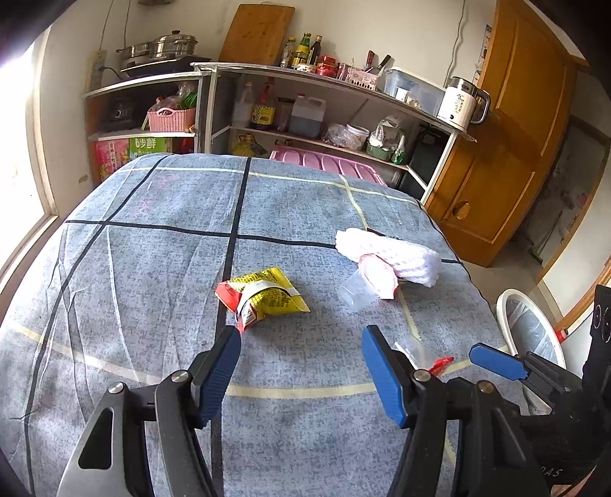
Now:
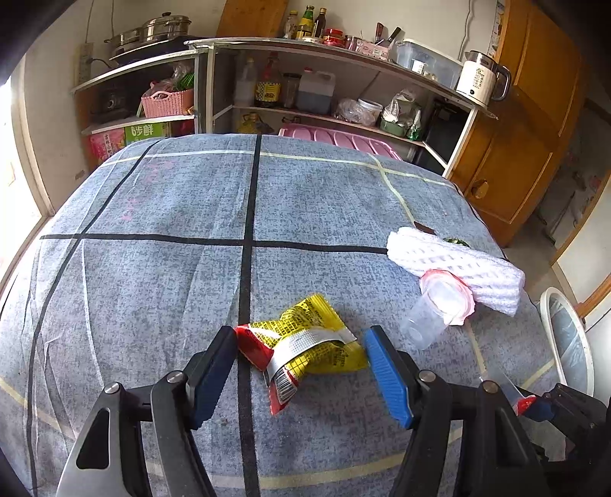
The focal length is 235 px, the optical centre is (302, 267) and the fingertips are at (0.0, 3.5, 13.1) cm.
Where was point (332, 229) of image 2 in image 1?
[297, 230]
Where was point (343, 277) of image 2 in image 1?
[299, 261]
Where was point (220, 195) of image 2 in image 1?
[215, 203]
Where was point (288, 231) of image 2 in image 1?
[263, 230]
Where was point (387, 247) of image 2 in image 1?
[336, 242]
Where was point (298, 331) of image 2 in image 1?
[258, 280]
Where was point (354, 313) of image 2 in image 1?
[303, 283]
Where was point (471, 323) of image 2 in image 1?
[407, 302]
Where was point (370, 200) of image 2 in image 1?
[332, 211]
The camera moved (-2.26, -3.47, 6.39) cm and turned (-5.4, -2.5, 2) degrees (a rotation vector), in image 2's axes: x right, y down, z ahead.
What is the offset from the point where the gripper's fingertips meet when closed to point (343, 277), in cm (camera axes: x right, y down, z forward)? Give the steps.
Same point in image 1: (299, 261)
Lens distortion: small
With the camera's turn undone = (299, 261) rotated by (5.4, 2.5, -2) degrees = (309, 239)
Shift in y = 239 - 277 = -38 px
Pixels from centre = 239 - 267 = -28 px
Depth = (focal length * move down - pixels from centre * move ahead) / shift = (235 * (-3.47) - (-28) * 6.39) / (-38) = (-815.45 - (-178.92)) / (-38) = -636.53 / (-38) = 16.8 cm
Right of the camera = (x - centre x) * depth / focal length = (343 - 302) * 16.8 / 235 = 2.9 cm
Down from the camera = (y - centre y) * depth / focal length = (277 - 267) * 16.8 / 235 = 0.7 cm
From the fingertips = (right, down, depth) - fingertips = (2.9, 0.7, 16.8) - (0.0, 3.5, 13.1) = (2.9, -2.8, 3.7) cm
Would closing now pinch that exact spot? no
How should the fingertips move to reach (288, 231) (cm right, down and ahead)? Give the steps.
Same point in image 1: (263, 230)
Lens distortion: small
With the camera's turn undone = (263, 230) rotated by (5.4, 2.5, -2) degrees = (271, 208)
Shift in y = 208 - 231 = -23 px
Pixels from centre = 208 - 267 = -59 px
Depth = (focal length * move down - pixels from centre * move ahead) / shift = (235 * (-3.47) - (-59) * 6.39) / (-23) = (-815.45 - (-377.01)) / (-23) = -438.44 / (-23) = 19.1 cm
Right of the camera = (x - centre x) * depth / focal length = (288 - 302) * 19.1 / 235 = -1.1 cm
Down from the camera = (y - centre y) * depth / focal length = (231 - 267) * 19.1 / 235 = -2.9 cm
From the fingertips = (right, down, depth) - fingertips = (-1.1, -2.9, 19.1) - (0.0, 3.5, 13.1) = (-1.1, -6.4, 6.0) cm
Would closing now pinch that exact spot? no
